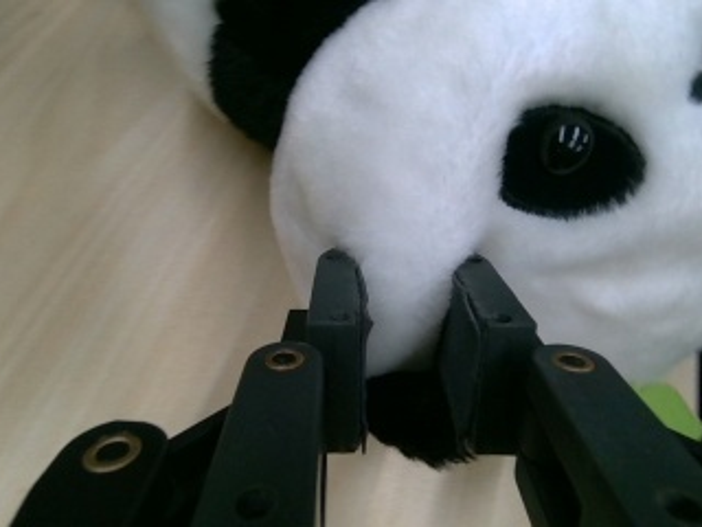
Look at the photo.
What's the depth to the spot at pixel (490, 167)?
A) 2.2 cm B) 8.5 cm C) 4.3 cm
B

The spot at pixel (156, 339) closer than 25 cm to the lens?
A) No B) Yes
B

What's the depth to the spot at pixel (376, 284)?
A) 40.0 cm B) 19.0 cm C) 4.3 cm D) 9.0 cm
D

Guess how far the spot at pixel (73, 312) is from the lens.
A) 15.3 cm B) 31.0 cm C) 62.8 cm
A

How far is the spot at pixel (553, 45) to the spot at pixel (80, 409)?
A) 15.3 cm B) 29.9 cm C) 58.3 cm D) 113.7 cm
A

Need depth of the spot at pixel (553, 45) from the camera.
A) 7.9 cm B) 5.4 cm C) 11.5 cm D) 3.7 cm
A

